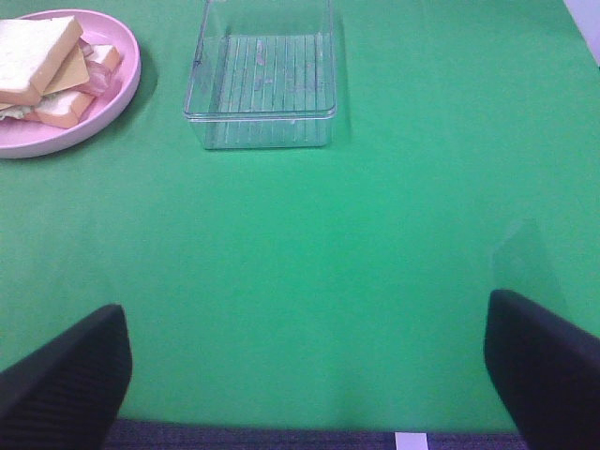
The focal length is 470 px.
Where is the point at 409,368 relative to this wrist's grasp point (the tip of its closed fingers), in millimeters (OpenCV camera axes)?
(74, 78, 199)

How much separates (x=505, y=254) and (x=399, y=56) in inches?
9.73

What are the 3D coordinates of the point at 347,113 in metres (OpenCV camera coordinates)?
(0.046, -0.092, 0.459)

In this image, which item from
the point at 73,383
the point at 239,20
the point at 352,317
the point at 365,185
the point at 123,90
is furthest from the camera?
the point at 239,20

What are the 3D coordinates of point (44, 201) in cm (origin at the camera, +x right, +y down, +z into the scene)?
(-22.3, -0.6, 41.3)

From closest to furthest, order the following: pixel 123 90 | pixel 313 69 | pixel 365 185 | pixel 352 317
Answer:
1. pixel 352 317
2. pixel 365 185
3. pixel 123 90
4. pixel 313 69

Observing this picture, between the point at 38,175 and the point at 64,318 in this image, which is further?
the point at 38,175

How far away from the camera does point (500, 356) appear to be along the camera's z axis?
11.3 cm

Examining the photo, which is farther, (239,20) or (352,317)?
(239,20)

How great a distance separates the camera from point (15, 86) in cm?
42.7

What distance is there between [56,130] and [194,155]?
0.449ft

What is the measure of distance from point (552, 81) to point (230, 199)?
0.342 metres

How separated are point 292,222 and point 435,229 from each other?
0.384 feet

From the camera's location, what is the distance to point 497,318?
114mm

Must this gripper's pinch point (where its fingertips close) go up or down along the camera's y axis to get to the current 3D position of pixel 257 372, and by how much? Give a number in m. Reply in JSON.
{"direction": "down", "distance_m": 0.082}

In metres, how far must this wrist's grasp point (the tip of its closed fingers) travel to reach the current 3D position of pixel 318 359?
0.218

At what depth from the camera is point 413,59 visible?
1.644 feet

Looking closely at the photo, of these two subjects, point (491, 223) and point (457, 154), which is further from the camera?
point (457, 154)

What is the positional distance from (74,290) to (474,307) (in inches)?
11.85

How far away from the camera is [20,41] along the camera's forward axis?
0.459m

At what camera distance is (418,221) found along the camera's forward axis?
385mm

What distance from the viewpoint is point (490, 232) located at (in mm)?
378

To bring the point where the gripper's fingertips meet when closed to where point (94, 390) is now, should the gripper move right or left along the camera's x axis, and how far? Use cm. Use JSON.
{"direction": "left", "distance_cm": 4.4}

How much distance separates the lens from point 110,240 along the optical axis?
387mm

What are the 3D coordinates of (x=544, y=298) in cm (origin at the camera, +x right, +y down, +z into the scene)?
(17.7, 6.6, 34.4)

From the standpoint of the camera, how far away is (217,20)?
21.83 inches

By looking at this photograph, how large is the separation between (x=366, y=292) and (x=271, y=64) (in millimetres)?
278
